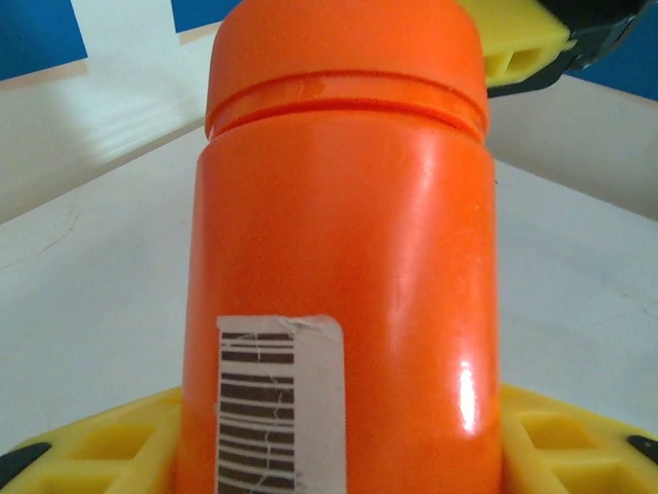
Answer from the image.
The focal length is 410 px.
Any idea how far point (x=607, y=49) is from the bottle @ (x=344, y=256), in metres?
0.134 metres
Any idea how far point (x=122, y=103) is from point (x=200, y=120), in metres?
0.134 metres
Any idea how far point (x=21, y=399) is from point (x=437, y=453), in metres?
0.358 metres
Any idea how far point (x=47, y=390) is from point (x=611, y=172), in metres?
0.731 metres
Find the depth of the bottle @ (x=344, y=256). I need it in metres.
0.053 metres
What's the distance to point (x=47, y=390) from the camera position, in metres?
0.306 metres
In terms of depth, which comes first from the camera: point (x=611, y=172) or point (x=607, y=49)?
point (x=607, y=49)
